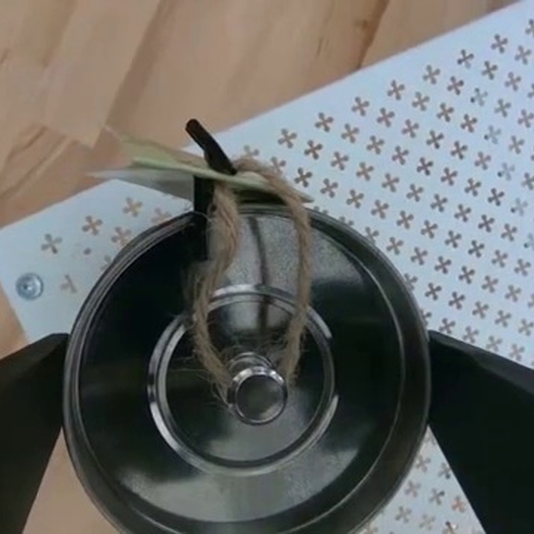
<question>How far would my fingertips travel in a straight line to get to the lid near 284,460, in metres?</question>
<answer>Approximately 0.025 metres</answer>
